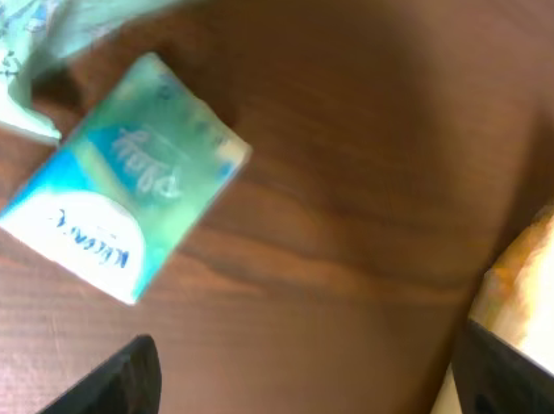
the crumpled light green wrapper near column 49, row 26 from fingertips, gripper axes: 7 centimetres left; 7 centimetres up; 6 centimetres forward.
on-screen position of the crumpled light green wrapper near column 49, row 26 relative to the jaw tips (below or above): Above.
